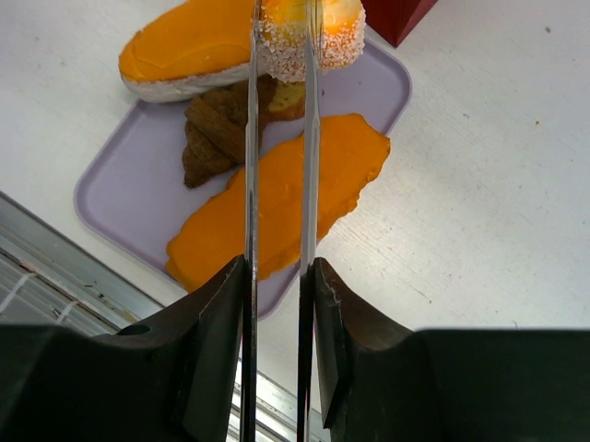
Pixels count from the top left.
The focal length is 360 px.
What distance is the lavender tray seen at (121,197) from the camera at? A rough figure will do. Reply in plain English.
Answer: The camera depth at the lavender tray seen at (121,197) is 346 millimeters.
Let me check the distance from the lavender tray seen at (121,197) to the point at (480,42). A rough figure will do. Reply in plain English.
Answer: A string stretched from the lavender tray seen at (121,197) to the point at (480,42) would measure 410 millimeters.
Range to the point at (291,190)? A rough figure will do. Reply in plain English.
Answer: From the viewpoint of this photo, the point at (291,190) is 317 millimeters away.
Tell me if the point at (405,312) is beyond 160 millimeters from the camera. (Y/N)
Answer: Y
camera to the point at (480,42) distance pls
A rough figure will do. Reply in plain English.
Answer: The point at (480,42) appears at a camera distance of 389 millimeters.
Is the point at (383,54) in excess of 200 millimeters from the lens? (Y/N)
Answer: Y
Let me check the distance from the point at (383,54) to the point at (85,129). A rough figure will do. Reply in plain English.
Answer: The point at (383,54) and the point at (85,129) sit about 307 millimeters from each other.
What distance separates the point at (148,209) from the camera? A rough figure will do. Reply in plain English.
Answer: The camera sees the point at (148,209) at a depth of 347 millimeters.
